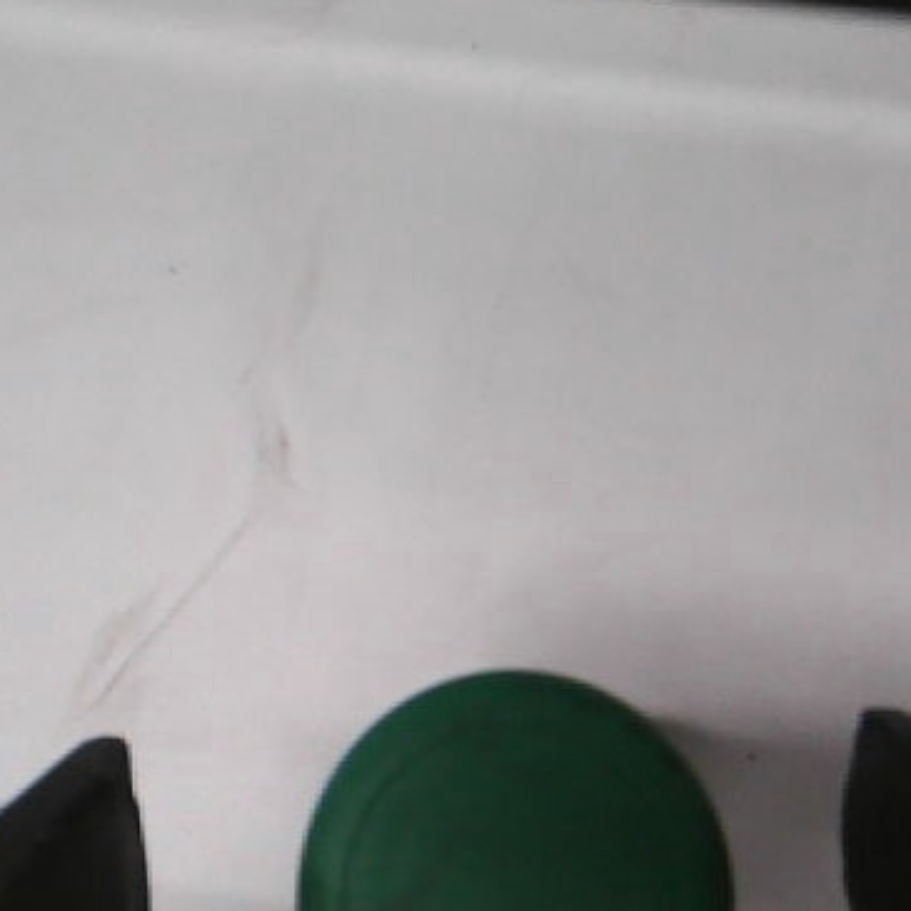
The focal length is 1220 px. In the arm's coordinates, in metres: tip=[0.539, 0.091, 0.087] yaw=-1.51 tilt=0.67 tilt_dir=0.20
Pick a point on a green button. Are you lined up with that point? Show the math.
Green button: pixel (517, 874)
Where the gripper would land if lowered straight down: (508, 817)
Gap right in the picture ≈ 0.003 m
Gap up in the picture ≈ -0.005 m
Picture right, in the arm's axes = (cos(yaw), sin(yaw)) = (cos(-1.51), sin(-1.51)) = (0.061, -0.998)
Picture up, in the arm's axes = (-sin(yaw), cos(yaw)) = (0.998, 0.061)
Move = gap right × picture right + gap up × picture up = 0.003 × (0.061, -0.998) + (-0.005) × (0.998, 0.061) = (-0.005, -0.003) m
New position = tip + move = (0.539, 0.091) + (-0.005, -0.003) = (0.534, 0.088) m
Length of the move = √((-0.005)² + (-0.003)²) = 0.006 m
Lined up (within 0.02 m)? 0.006 < 0.02, so yes
